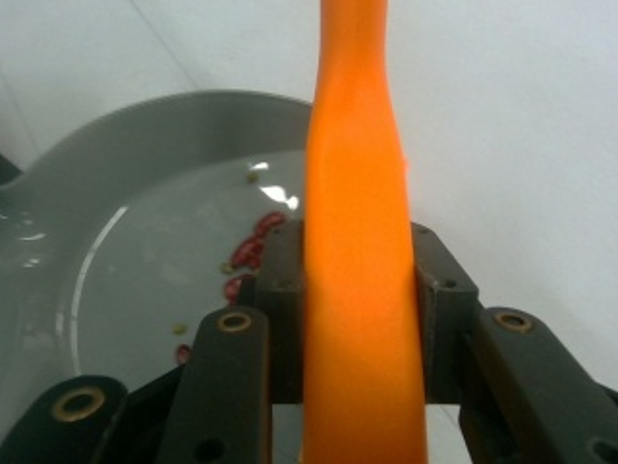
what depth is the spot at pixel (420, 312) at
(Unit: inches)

3.2 in

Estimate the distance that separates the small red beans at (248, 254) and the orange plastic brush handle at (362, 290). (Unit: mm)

111 mm

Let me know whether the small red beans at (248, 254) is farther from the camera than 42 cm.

No

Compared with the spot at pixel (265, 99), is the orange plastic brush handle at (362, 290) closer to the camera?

Yes

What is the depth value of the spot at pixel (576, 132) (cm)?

19.8 cm

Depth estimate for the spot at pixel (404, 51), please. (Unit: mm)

232 mm

